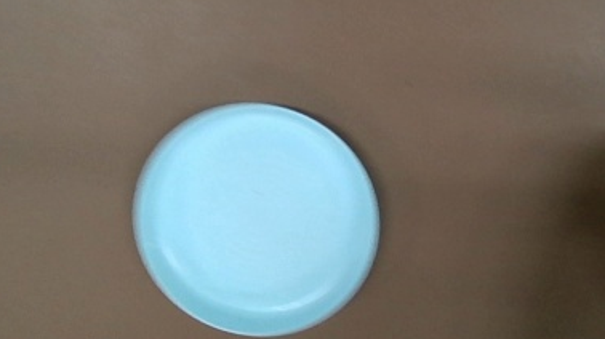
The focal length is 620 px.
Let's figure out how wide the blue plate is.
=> Roughly 18.8 cm
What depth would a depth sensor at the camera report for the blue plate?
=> Roughly 49.3 cm
